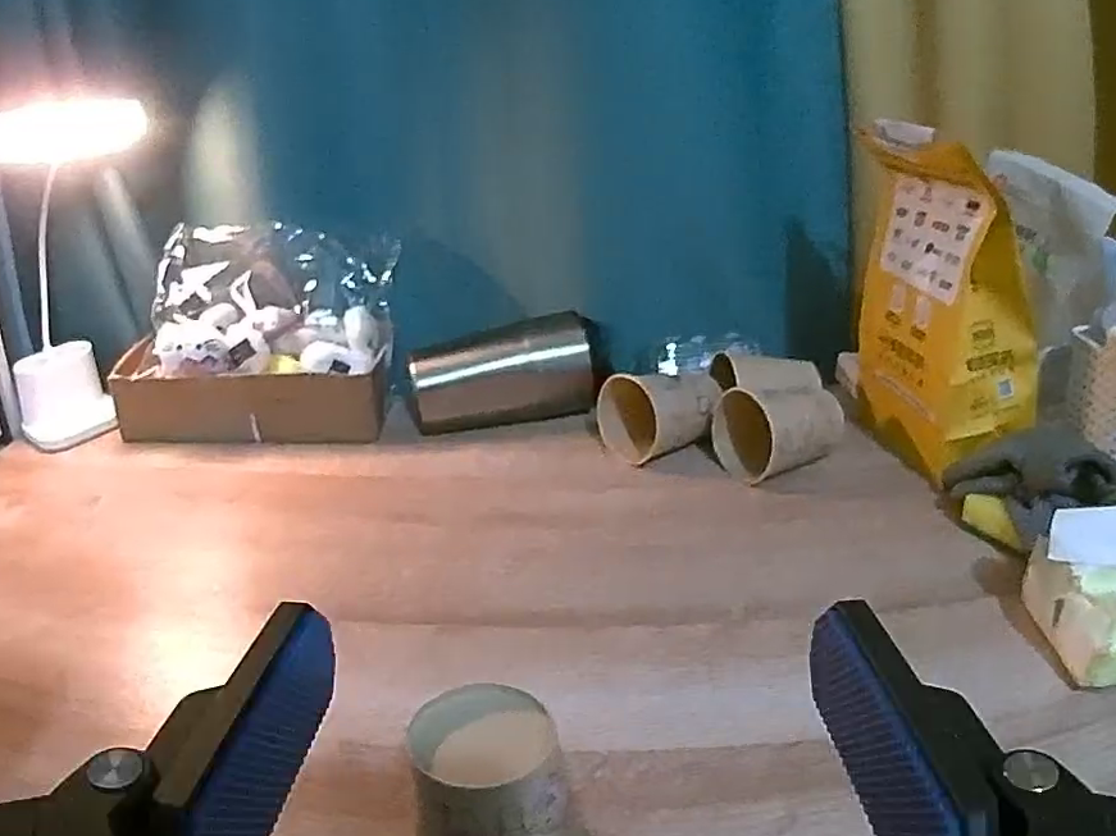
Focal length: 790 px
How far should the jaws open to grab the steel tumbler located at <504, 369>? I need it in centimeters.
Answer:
8.2 centimeters
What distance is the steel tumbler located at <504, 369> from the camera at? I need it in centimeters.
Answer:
66.4 centimeters
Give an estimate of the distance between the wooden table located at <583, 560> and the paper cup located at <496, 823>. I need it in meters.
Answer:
0.264 meters
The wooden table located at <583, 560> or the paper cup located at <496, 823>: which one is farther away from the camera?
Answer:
The wooden table
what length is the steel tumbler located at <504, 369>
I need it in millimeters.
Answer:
166 millimeters
